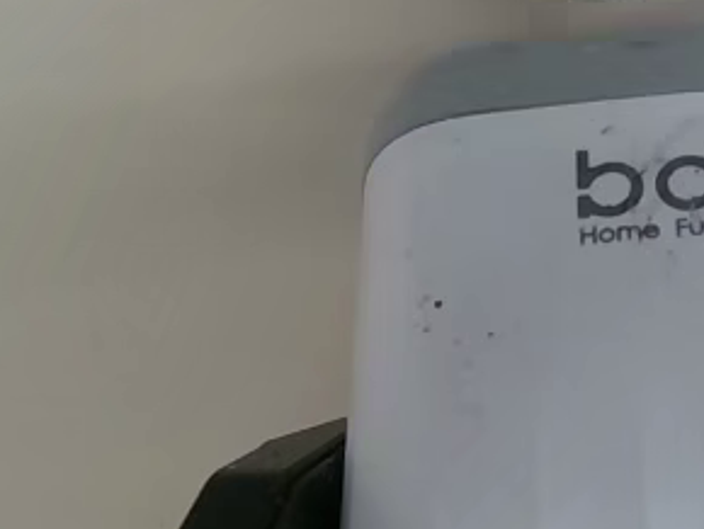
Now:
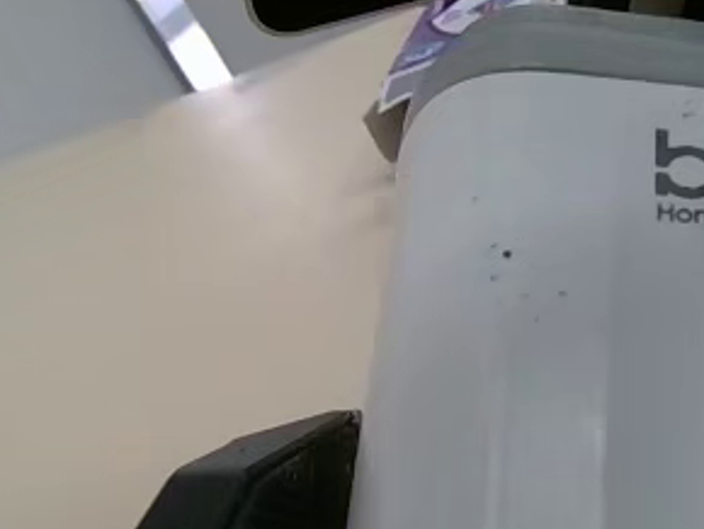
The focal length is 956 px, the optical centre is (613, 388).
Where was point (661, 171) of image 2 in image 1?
moved
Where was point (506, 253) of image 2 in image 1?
moved
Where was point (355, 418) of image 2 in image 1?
on the gripper
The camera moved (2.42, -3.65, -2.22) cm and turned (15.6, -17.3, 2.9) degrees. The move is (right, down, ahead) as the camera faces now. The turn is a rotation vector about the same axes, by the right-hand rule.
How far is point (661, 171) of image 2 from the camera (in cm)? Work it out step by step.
Match in image 1: it moved, so can't triangulate
Estimated depth ≈ 8.6 cm
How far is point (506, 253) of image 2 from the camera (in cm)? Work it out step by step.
Match in image 1: it moved, so can't triangulate
Estimated depth ≈ 8.2 cm
